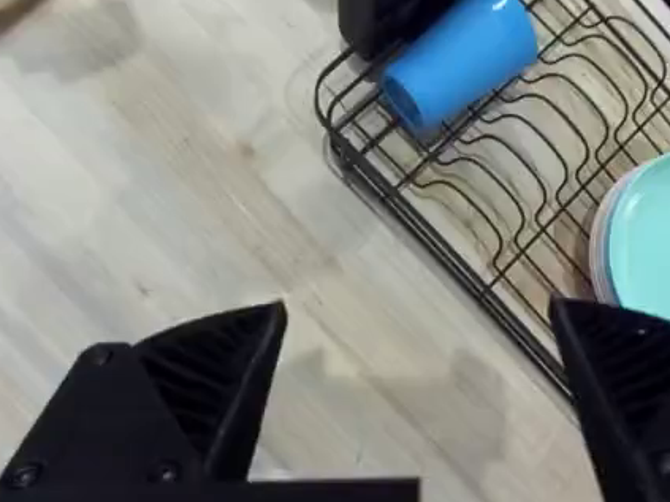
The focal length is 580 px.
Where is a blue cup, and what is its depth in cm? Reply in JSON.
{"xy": [475, 49], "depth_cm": 41.4}
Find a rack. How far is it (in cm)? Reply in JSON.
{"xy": [493, 184], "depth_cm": 49.0}
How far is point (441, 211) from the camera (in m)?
0.48
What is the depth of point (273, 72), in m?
0.47
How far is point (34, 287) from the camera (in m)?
0.41
